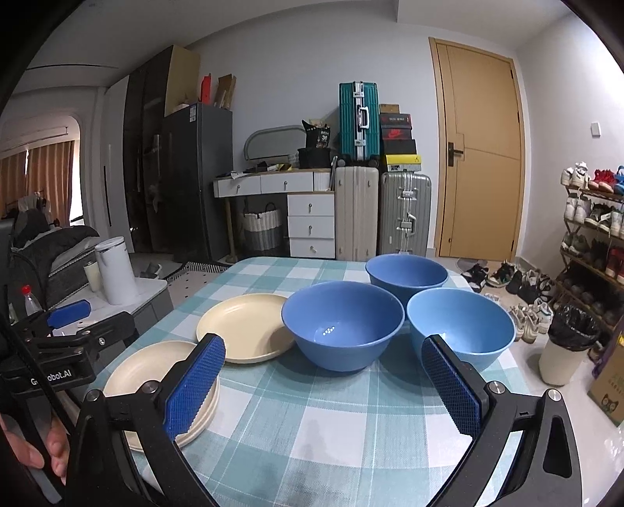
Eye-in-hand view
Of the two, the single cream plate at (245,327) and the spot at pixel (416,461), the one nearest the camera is the spot at pixel (416,461).
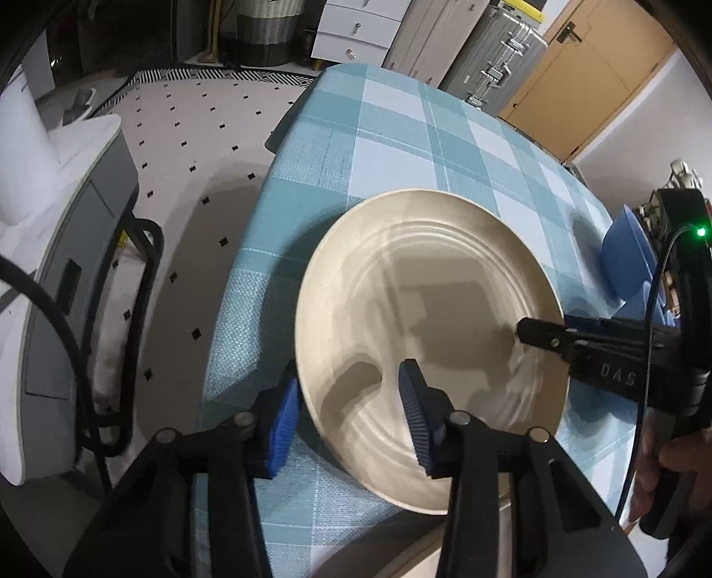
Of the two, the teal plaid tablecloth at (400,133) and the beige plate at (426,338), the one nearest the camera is the beige plate.
